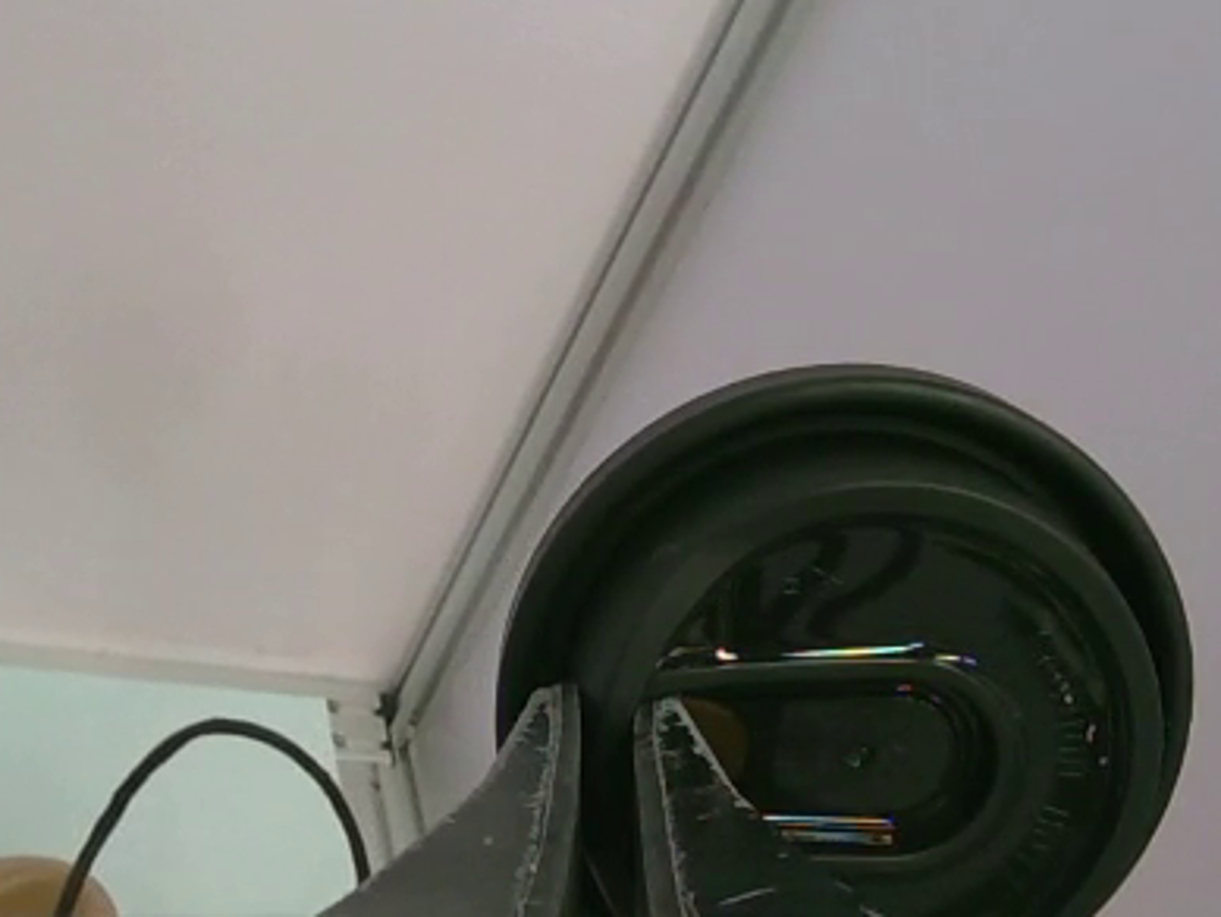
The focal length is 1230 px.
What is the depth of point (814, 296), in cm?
56.3
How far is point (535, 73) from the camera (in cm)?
61.0
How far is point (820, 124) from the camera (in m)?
0.57
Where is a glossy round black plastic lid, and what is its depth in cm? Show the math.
Location: (908, 610)
Endpoints: (500, 680), (1183, 635)
Size in the image = √((1183 − 500)² + (680 − 635)²) = 684 px
Actual size ≈ 8.4 cm
Depth = focal length × actual size ÷ size in the image = 1230 × 8.4 ÷ 684 = 15.1 cm
